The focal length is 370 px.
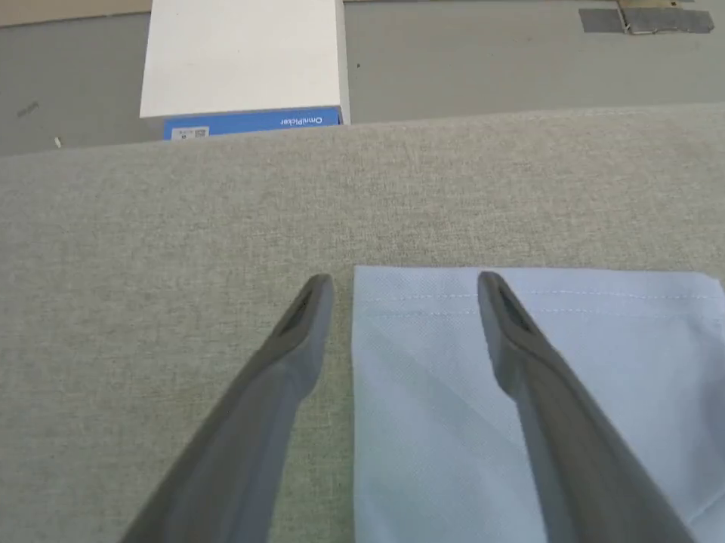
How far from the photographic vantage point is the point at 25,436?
0.137m

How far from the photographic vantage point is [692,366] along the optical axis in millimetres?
124

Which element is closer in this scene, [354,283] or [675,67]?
[354,283]

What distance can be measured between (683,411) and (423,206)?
12.2 centimetres

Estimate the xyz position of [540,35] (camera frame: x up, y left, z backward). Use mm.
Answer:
(398, -298, -577)

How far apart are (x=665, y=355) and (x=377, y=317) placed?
108 millimetres

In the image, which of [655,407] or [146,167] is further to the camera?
[146,167]

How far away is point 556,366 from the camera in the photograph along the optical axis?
7.3 centimetres

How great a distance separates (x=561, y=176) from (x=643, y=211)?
3.6cm

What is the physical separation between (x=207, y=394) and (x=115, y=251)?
70 millimetres

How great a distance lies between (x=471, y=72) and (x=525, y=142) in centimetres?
51.4

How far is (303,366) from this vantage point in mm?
88

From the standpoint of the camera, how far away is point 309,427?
5.14 inches

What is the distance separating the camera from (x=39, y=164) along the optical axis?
171 mm

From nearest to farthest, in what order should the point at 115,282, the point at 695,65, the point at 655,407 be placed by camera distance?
the point at 655,407, the point at 115,282, the point at 695,65

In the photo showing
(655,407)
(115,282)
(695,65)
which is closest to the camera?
(655,407)

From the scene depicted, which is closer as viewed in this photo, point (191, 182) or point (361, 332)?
point (361, 332)

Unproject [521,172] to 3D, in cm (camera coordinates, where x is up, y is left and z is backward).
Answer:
(4.3, -6.8, -15.2)

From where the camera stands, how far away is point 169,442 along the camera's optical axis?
0.133 metres

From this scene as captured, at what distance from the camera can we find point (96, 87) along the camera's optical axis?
1.993 feet

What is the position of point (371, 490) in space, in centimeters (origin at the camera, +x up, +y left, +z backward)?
(-7.3, -0.3, -12.5)

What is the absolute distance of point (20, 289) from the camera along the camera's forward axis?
0.497ft

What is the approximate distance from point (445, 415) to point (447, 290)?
44 millimetres
